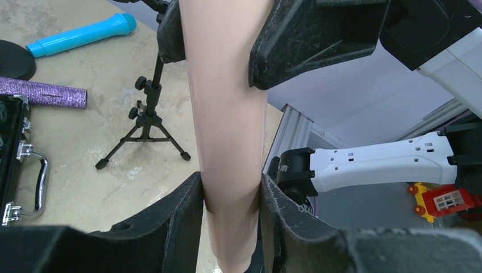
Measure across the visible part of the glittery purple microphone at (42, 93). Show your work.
Physical span: about 3.6 cm
Opposite edges: (41, 104), (44, 84)
Span in pixels = sqrt((44 - 41)^2 + (104 - 84)^2) = 20 px
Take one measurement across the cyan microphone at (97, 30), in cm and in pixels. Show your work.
Physical span: about 23.4 cm
Opposite edges: (26, 49), (136, 20)
Span in pixels = sqrt((136 - 26)^2 + (49 - 20)^2) = 114 px
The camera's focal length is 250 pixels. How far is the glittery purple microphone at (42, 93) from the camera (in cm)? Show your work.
Depth = focal length * physical span / span in pixels = 250 * 3.6 / 20 = 45.0 cm
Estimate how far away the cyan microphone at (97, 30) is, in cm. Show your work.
Depth = focal length * physical span / span in pixels = 250 * 23.4 / 114 = 51.3 cm
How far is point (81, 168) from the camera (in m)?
0.412
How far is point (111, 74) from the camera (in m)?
0.535
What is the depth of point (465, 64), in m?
0.216
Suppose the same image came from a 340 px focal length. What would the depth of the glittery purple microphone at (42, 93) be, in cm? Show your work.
Depth = focal length * physical span / span in pixels = 340 * 3.6 / 20 = 61.2 cm
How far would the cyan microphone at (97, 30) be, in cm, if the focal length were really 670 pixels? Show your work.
Depth = focal length * physical span / span in pixels = 670 * 23.4 / 114 = 137.5 cm
